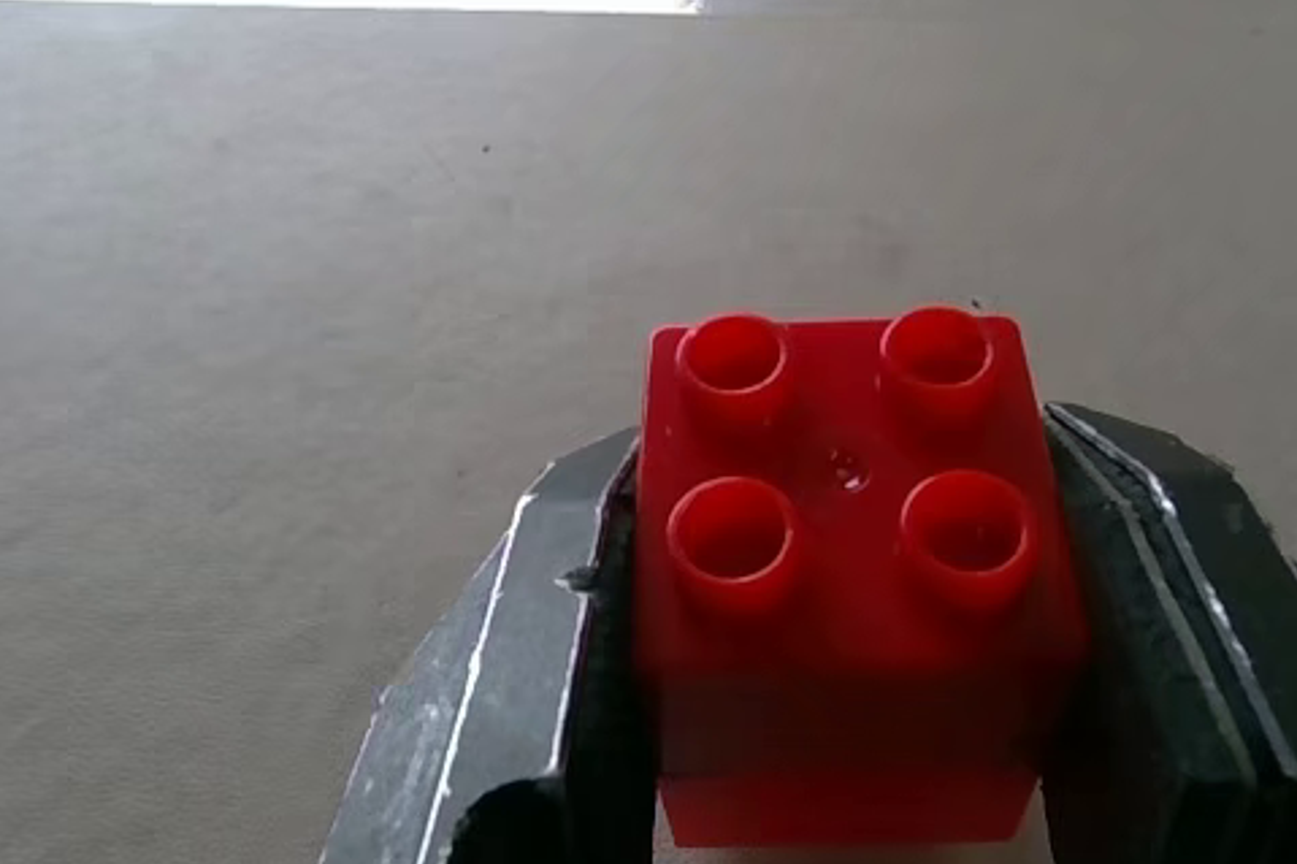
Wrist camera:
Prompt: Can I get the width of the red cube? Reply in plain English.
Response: 1 inch or so.

